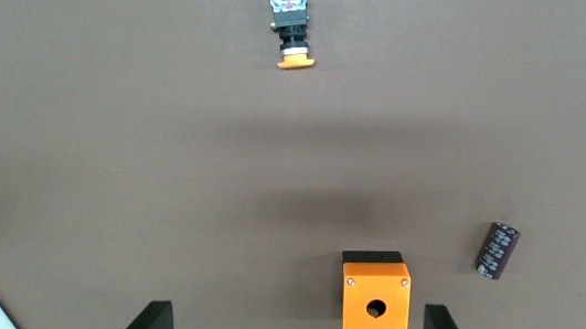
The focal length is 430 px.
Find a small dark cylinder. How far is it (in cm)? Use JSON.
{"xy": [500, 248], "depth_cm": 49.2}
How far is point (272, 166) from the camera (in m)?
0.491
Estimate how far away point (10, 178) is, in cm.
48.9
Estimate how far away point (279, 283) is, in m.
0.525
